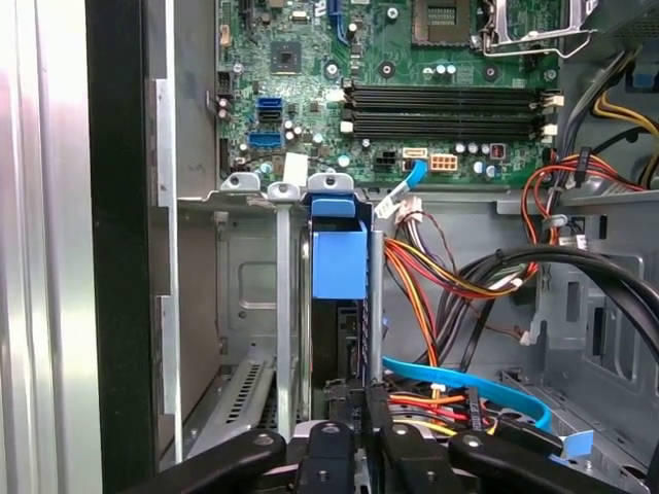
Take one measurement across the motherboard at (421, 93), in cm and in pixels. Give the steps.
Actual span: about 23.5 cm
Edges: (216, 93), (556, 93)
Apparent span = 556 - 216 = 340 px
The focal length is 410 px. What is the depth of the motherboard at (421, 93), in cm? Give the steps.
Depth = focal length * actual span / apparent span = 410 * 23.5 / 340 = 28.3 cm
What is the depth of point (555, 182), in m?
0.29
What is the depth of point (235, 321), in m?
0.31
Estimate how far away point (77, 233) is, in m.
0.31
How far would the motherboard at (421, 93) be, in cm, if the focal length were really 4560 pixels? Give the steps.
Depth = focal length * actual span / apparent span = 4560 * 23.5 / 340 = 315.2 cm
